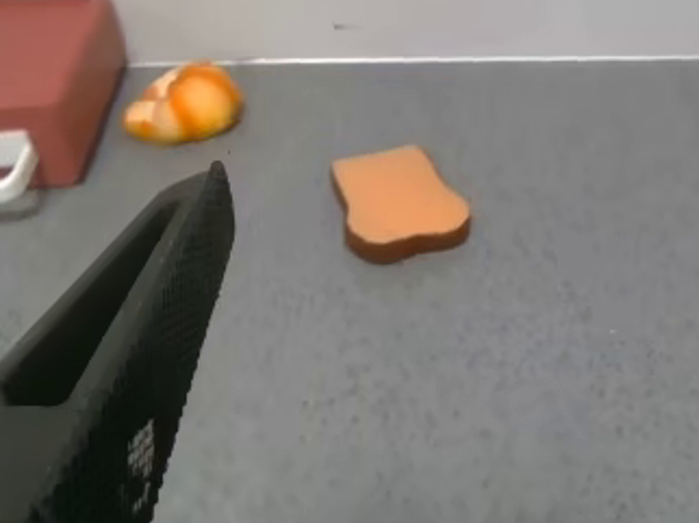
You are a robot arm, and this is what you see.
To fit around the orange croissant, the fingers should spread 99 mm.
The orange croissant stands 49 mm high.
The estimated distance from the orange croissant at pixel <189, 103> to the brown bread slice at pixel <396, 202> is 218 mm.
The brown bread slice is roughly 90 mm across.
